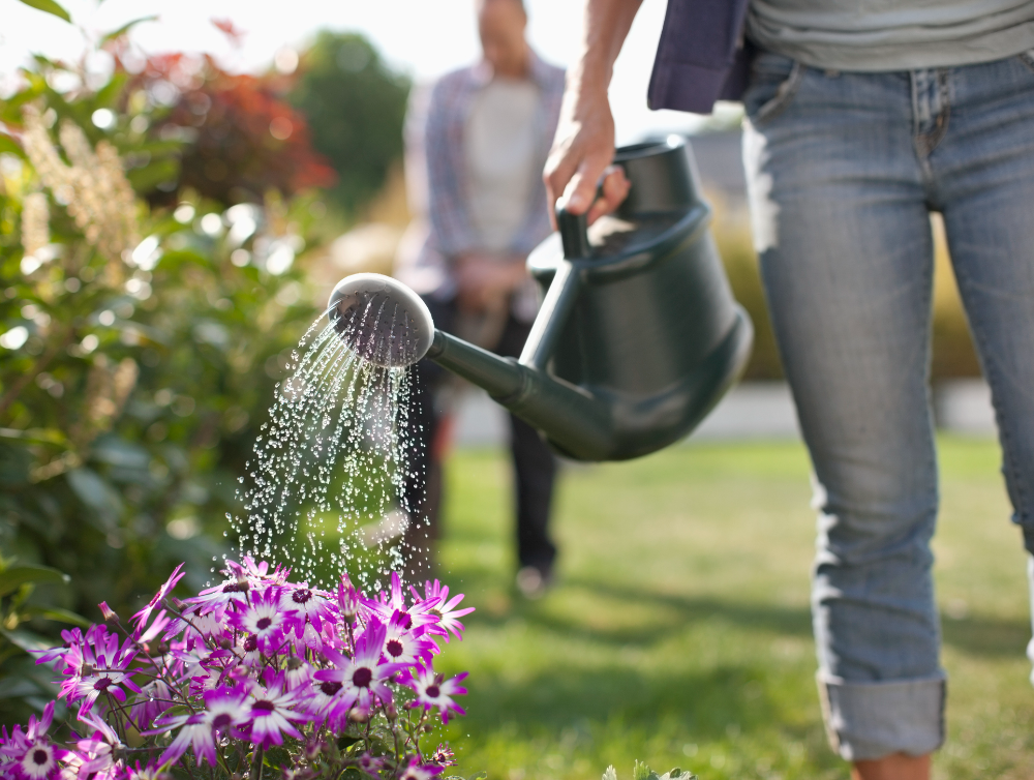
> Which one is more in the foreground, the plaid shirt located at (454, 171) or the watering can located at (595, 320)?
The watering can
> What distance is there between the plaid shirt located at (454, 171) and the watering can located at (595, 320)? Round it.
1.6 m
